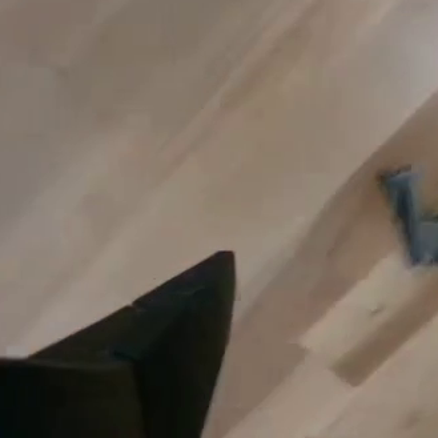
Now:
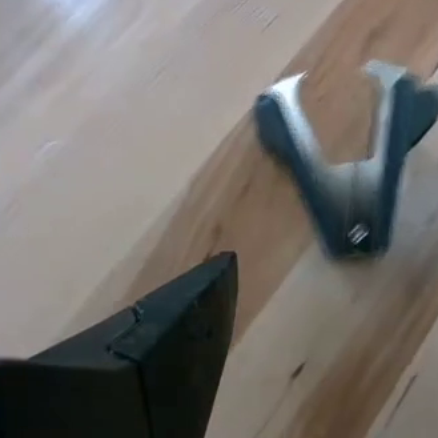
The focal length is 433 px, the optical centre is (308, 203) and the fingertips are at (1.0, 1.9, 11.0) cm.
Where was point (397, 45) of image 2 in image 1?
out of view
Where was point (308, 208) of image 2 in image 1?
[405, 239]
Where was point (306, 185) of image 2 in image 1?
[409, 230]
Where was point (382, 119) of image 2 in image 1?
out of view
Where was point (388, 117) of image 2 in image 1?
out of view
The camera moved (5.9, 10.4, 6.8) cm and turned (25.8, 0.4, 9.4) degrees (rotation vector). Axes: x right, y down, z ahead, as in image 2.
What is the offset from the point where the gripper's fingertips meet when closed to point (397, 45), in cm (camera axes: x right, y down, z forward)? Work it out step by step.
Match in image 1: out of view, so can't triangulate
Estimated depth: about 15.9 cm
Right of the camera = (x - centre x) * depth / focal length = (397 - 308) * 15.9 / 433 = 3.3 cm
Down from the camera = (y - centre y) * depth / focal length = (45 - 203) * 15.9 / 433 = -5.8 cm
Offset = (right, down, depth) - fingertips = (3.3, -5.8, 15.9) - (1.0, 1.9, 11.0) = (2.3, -7.7, 4.9) cm
If I closed now, would that point be between the fingertips? no
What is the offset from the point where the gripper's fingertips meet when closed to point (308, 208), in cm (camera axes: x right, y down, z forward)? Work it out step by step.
Match in image 1: (405, 239)
Lens distortion: small
With the camera's turn undone = (405, 239) rotated by (-25.8, -0.4, -9.4) degrees = (439, 437)
Parallax in y = 437 - 208 = 229 px
Pixels from centre = 437 - 203 = 234 px
Depth = (focal length * move down - pixels from centre * move ahead) / parallax = (433 * 10.4 - 234 * 6.8) / 229 = (4503.2 - 1591.2) / 229 = 2912 / 229 = 12.7 cm
Right of the camera = (x - centre x) * depth / focal length = (308 - 308) * 12.7 / 433 = 0.0 cm
Down from the camera = (y - centre y) * depth / focal length = (208 - 203) * 12.7 / 433 = 0.1 cm
Offset = (right, down, depth) - fingertips = (0.0, 0.1, 12.7) - (1.0, 1.9, 11.0) = (-1.0, -1.8, 1.7) cm
If I closed now, would that point be between the fingertips? no
